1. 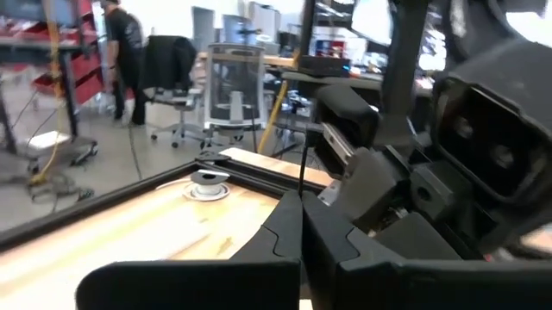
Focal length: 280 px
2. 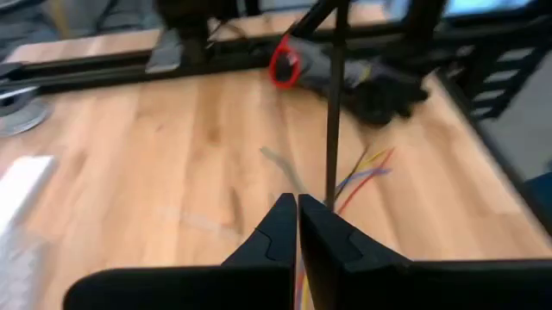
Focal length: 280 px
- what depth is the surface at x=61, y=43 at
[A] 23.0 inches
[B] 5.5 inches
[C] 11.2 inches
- A
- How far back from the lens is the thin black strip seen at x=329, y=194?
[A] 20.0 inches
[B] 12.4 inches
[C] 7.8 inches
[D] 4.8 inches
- B
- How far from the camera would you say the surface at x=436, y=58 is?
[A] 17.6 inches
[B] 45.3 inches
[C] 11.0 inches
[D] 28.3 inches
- A
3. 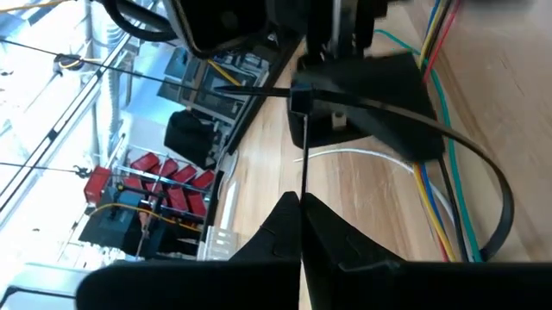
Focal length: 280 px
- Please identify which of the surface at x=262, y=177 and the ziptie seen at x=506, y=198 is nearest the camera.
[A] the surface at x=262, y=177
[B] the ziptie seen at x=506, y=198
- B
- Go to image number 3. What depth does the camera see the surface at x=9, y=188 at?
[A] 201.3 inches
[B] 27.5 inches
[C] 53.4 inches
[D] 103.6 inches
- D
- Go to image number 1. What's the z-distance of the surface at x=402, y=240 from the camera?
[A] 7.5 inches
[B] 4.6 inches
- B
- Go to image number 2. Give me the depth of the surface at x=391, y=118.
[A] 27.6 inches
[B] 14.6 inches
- B
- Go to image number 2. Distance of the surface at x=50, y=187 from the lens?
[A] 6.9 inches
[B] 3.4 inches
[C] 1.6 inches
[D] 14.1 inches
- D
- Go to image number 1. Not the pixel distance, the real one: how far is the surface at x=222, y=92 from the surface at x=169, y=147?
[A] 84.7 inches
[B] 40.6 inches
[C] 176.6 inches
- B
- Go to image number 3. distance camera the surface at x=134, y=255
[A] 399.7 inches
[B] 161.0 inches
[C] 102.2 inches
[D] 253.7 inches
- C
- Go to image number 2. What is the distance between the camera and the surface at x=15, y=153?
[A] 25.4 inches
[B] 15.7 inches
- B
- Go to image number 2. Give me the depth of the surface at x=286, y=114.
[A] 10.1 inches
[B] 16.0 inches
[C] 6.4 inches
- B
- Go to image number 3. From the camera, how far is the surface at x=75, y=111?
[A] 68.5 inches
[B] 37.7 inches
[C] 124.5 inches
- C
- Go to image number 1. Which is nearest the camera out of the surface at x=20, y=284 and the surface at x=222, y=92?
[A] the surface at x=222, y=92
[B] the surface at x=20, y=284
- B
